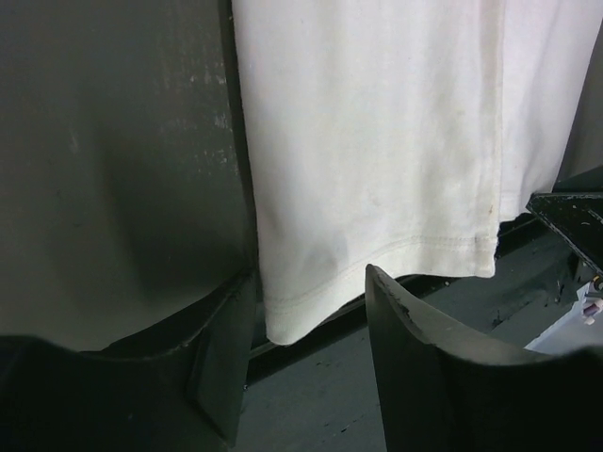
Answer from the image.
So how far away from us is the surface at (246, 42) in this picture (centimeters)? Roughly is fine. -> 12 cm.
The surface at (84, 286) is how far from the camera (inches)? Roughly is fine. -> 5 in.
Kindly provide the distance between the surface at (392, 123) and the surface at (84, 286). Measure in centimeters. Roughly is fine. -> 13 cm.
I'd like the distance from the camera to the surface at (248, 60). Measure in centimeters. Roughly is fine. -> 12 cm.
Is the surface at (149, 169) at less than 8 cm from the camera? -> No.
